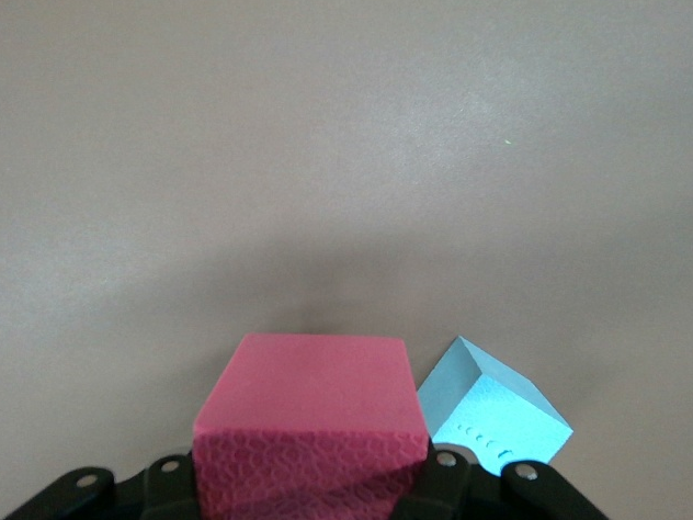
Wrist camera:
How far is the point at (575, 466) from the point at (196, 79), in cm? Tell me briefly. About 35.5 cm apart.
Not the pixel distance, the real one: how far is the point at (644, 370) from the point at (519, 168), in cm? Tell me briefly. roughly 15.7 cm
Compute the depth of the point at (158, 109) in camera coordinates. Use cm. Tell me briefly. That's 26.3 cm.
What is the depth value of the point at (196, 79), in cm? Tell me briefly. Somewhere near 25.9 cm.
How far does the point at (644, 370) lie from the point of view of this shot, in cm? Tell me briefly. Approximately 27.4 cm.
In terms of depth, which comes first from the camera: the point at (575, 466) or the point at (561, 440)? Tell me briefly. The point at (561, 440), I think.
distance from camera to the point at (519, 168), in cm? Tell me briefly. The depth is 25.8 cm.
